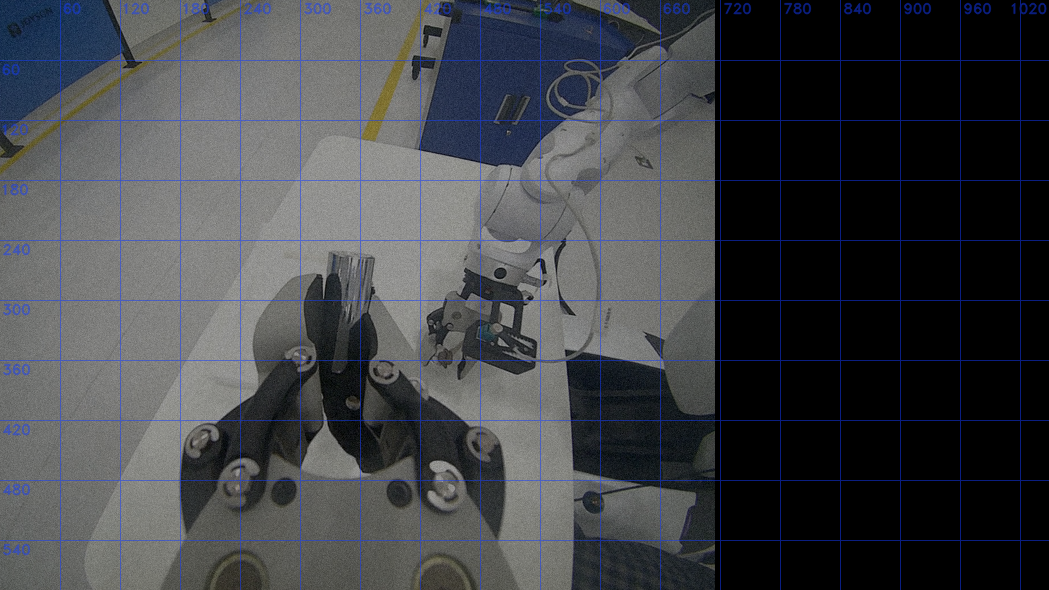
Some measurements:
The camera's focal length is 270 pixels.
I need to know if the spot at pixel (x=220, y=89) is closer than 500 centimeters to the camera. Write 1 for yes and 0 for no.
1

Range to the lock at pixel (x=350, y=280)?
about 11 centimeters

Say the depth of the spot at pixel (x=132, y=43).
about 233 centimeters

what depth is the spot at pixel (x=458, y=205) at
about 64 centimeters

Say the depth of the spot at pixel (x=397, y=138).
about 187 centimeters

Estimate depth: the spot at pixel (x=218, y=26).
about 298 centimeters

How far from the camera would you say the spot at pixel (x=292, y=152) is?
about 173 centimeters

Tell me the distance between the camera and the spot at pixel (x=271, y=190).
about 153 centimeters

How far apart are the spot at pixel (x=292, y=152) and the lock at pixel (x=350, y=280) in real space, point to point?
about 191 centimeters

